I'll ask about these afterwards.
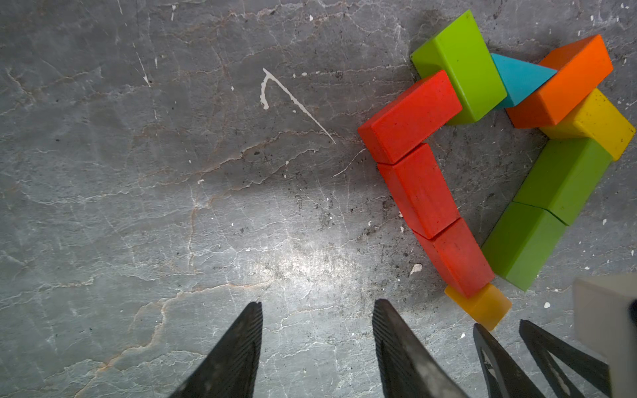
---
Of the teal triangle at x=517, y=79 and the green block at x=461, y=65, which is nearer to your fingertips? The green block.
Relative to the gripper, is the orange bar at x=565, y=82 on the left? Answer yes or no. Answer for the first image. No.
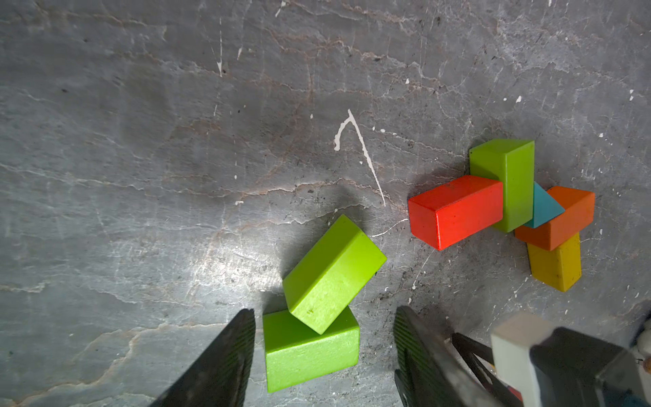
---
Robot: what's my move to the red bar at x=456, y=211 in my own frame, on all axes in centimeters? Right: 8.8 centimetres, up: 1.1 centimetres, forward: 7.0 centimetres.
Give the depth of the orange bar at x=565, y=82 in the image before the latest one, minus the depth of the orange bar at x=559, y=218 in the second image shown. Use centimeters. -3.6 centimetres.
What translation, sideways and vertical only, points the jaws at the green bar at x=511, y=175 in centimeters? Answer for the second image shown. Right: 13.2 centimetres, up: 2.7 centimetres.
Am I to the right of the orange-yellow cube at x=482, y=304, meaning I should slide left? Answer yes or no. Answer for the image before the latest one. No.
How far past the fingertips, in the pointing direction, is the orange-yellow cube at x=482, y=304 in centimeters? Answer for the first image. ~5.8 centimetres.
